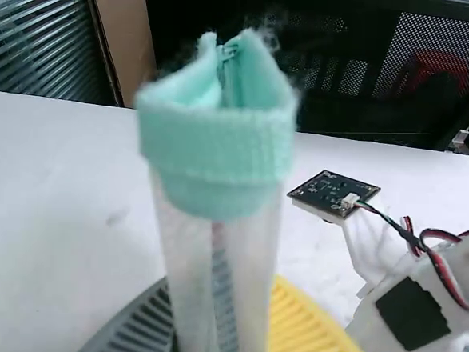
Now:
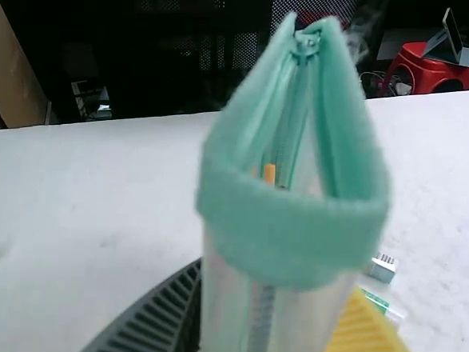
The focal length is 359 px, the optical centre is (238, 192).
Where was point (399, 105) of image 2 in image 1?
out of view
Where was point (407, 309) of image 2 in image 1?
out of view
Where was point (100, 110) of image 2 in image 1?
hidden
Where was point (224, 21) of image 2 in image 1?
[341, 45]
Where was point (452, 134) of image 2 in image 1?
out of view
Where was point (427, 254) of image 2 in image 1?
out of view
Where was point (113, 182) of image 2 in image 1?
hidden
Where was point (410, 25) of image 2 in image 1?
out of view
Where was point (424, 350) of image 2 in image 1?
out of view
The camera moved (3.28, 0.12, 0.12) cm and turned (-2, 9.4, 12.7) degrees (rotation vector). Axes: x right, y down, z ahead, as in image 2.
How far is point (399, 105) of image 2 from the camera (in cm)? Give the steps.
In image 1: out of view, so can't triangulate
Depth ~ 56.5 cm
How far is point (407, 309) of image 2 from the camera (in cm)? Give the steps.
In image 1: out of view, so can't triangulate
Depth ~ 30.1 cm
